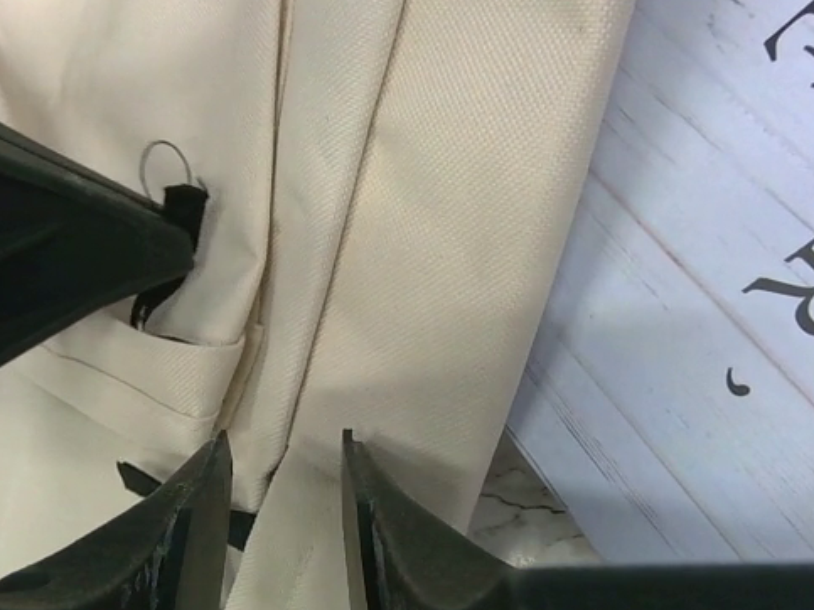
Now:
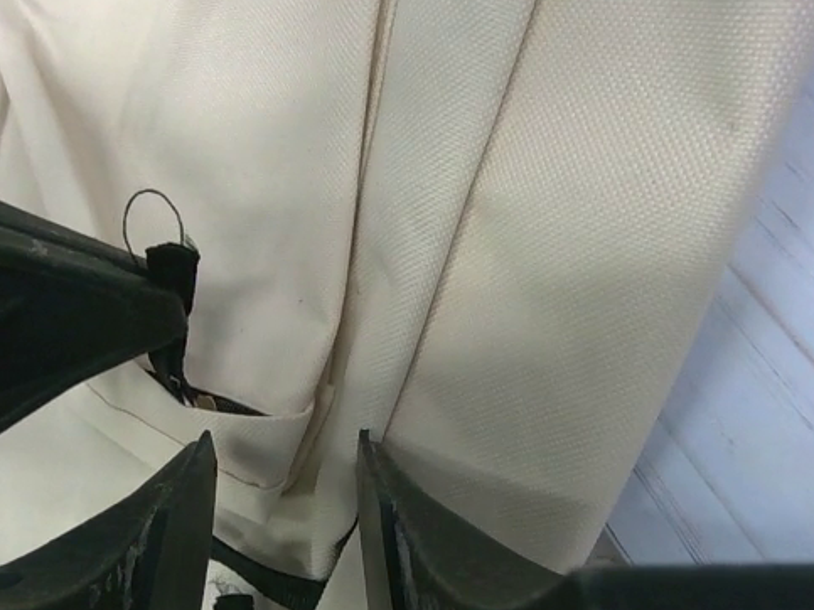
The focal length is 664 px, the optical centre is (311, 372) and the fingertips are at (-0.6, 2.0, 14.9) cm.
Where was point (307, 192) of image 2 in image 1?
[230, 135]
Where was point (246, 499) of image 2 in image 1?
[179, 429]
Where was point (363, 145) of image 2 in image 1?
[277, 86]
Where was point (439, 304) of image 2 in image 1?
[349, 231]
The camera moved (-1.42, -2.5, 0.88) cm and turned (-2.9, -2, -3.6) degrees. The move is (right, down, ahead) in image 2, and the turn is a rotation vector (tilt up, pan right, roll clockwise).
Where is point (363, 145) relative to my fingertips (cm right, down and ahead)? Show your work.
Same point in image 1: (277, 86)
Lens distortion: small
With the camera's turn undone = (277, 86) rotated by (2.9, 2, 3.6) degrees = (319, 45)
Shift in y = 45 − 145 = -100 px
Pixels from centre = 45 − 372 = -327 px
Depth = (focal length × move down − pixels from centre × move ahead) ÷ shift = (664 × (-2.5) − (-327) × 0.88) ÷ (-100) = (-1660 − (-287.76)) ÷ (-100) = -1372.24 ÷ (-100) = 13.7 cm
Right of the camera = (x − centre x) × depth ÷ focal length = (363 − 311) × 13.7 ÷ 664 = 1.1 cm
Down from the camera = (y − centre y) × depth ÷ focal length = (145 − 372) × 13.7 ÷ 664 = -4.7 cm
From the fingertips = (right, down, depth) − fingertips = (1.1, -4.7, 13.7) − (-0.6, 2.0, 14.9) = (1.7, -6.7, -1.2) cm
Is that point where the fingertips would close? no
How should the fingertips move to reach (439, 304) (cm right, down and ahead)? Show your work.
Same point in image 1: (349, 231)
Lens distortion: small
With the camera's turn undone = (349, 231) rotated by (2.9, 2, 3.6) degrees = (383, 198)
Shift in y = 198 − 304 = -106 px
Pixels from centre = 198 − 372 = -174 px
Depth = (focal length × move down − pixels from centre × move ahead) ÷ shift = (664 × (-2.5) − (-174) × 0.88) ÷ (-106) = (-1660 − (-153.12)) ÷ (-106) = -1506.88 ÷ (-106) = 14.2 cm
Right of the camera = (x − centre x) × depth ÷ focal length = (439 − 311) × 14.2 ÷ 664 = 2.7 cm
Down from the camera = (y − centre y) × depth ÷ focal length = (304 − 372) × 14.2 ÷ 664 = -1.5 cm
From the fingertips = (right, down, depth) − fingertips = (2.7, -1.5, 14.2) − (-0.6, 2.0, 14.9) = (3.3, -3.5, -0.7) cm
Is that point where the fingertips would close? no
